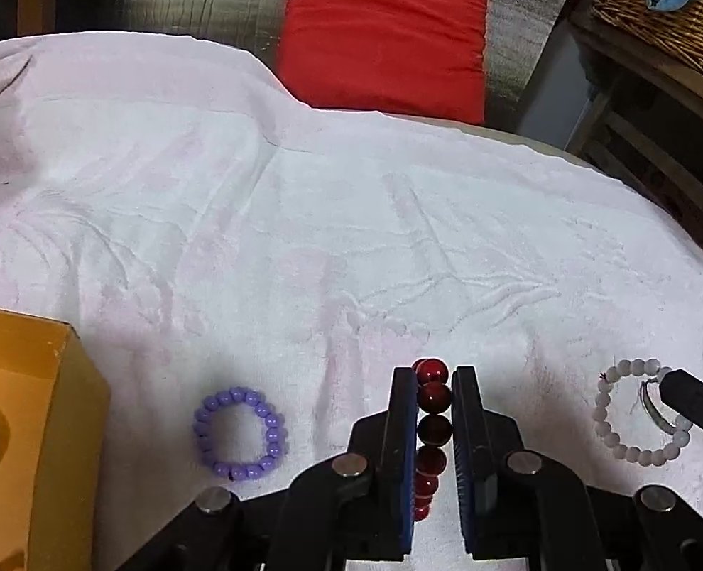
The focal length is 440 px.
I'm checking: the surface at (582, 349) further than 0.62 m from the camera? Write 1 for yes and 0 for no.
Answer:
0
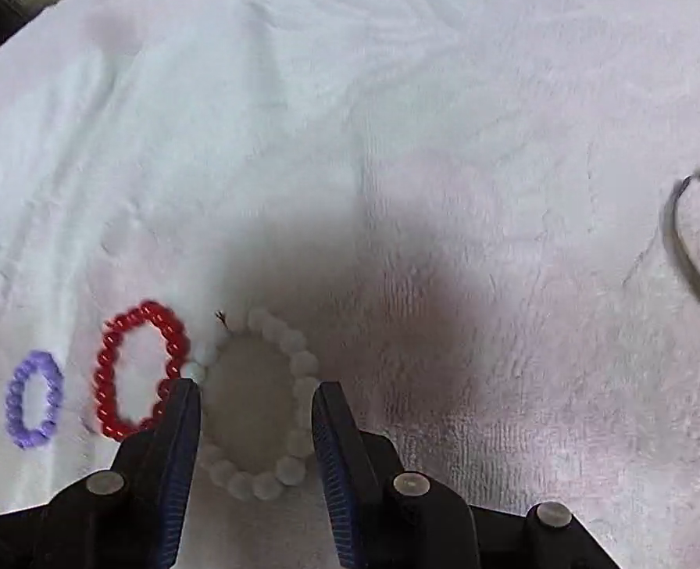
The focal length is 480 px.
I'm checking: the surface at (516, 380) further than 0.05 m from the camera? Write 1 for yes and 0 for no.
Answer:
1
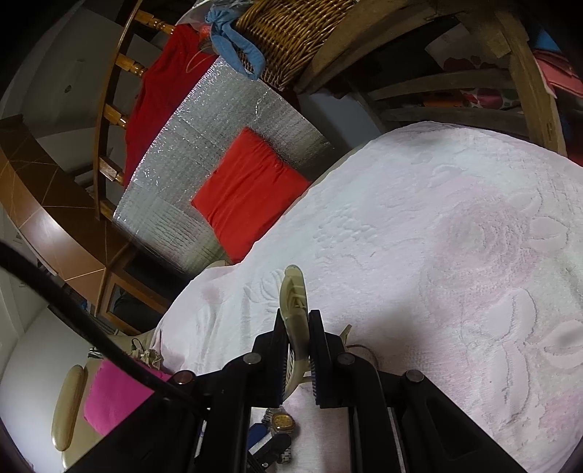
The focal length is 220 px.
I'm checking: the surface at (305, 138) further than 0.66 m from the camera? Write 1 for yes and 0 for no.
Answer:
1
